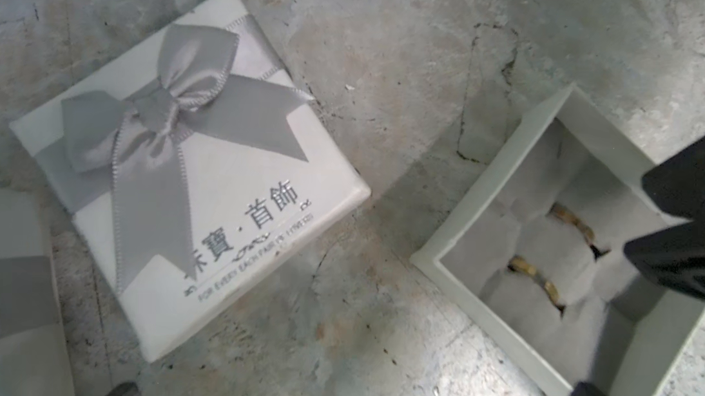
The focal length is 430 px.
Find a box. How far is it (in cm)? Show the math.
Position in the image: (243, 182)
Opposite edges: (120, 57), (260, 279)
Size in the image = √((260 - 120)² + (279 - 57)²) = 262 px
Physical size ≈ 7.1 cm
Depth = focal length · physical size / size in the image = 430 · 7.1 / 262 = 11.7 cm
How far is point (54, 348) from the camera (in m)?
0.129
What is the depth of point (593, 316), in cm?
14.6
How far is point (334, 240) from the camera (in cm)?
15.8
